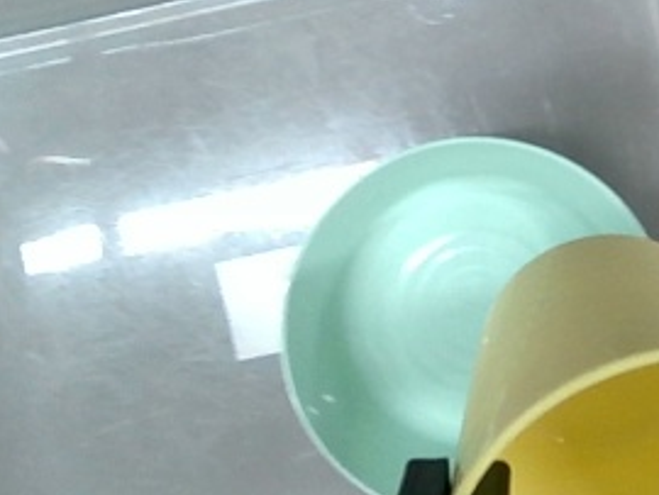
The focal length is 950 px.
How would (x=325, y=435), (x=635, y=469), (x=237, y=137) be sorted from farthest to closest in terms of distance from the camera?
(x=237, y=137)
(x=325, y=435)
(x=635, y=469)

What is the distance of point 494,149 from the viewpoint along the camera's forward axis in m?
0.312

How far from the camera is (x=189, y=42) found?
1.119ft

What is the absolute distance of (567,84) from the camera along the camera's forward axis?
320 millimetres

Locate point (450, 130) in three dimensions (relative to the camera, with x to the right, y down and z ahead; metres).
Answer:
(0.042, -0.041, 0.328)

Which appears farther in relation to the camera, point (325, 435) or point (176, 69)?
point (176, 69)

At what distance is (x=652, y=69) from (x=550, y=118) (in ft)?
0.131

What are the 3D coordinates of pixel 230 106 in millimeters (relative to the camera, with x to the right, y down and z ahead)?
(-33, -50, 341)

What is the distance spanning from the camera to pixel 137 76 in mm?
345

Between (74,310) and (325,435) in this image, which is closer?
(325,435)

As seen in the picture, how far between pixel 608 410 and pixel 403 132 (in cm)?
13.6

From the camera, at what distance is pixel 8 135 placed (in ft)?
1.166

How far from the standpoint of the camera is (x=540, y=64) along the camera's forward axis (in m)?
0.321

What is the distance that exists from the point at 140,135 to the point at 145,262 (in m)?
0.045

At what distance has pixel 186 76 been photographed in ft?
1.123

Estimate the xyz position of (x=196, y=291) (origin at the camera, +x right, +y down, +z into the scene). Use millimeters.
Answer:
(-45, 15, 349)

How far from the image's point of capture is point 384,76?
330mm

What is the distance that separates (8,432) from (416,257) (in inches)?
6.21

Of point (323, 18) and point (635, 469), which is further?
point (323, 18)

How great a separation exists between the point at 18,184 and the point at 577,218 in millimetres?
196

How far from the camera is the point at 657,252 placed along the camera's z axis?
0.655ft

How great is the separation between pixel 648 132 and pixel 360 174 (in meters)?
0.102

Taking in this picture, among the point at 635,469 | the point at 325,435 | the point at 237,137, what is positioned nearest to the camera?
the point at 635,469
